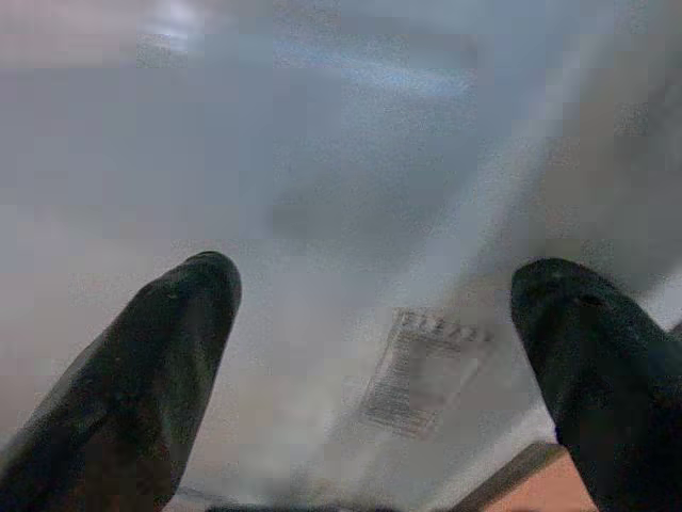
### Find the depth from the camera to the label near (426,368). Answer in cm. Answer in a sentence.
Looking through the camera, the label near (426,368) is about 15.0 cm away.

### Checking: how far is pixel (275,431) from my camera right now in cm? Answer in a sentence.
The photo places pixel (275,431) at a depth of 18.1 cm.

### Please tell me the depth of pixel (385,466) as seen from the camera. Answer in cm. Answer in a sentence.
The z-distance from the camera to pixel (385,466) is 19.9 cm.

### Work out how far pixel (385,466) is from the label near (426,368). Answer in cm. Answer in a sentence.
The label near (426,368) lies at a distance from pixel (385,466) of about 7.7 cm.

